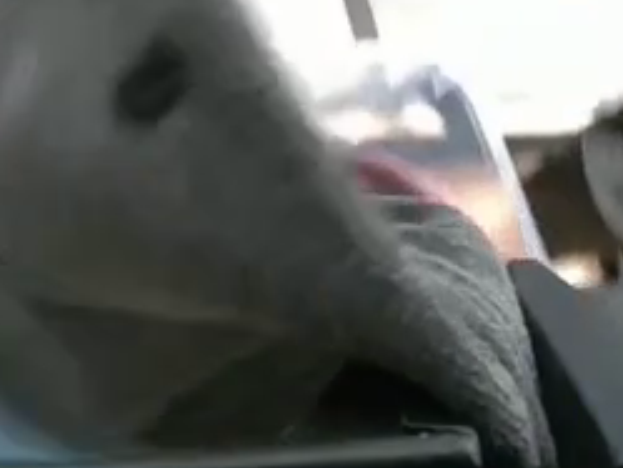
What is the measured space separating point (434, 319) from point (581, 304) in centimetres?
1.9

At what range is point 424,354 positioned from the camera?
0.076 meters

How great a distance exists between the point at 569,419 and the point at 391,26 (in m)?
1.877

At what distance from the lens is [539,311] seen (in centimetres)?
8.6

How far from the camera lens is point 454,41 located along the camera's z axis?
1969mm

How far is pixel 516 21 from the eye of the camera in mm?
2139

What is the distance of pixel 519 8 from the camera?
7.066ft

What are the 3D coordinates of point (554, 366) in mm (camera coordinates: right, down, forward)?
(23, 12, 74)

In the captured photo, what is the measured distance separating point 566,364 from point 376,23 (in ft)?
6.061

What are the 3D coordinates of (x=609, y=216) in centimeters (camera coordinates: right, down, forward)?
(21.9, -1.2, 57.4)

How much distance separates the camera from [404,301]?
0.275ft

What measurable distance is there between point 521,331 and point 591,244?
0.550 meters

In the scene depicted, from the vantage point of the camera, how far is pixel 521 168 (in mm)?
665

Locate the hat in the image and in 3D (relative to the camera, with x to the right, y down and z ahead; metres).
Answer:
(451, 341), at (0.014, 0.010, 0.078)

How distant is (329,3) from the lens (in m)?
1.789
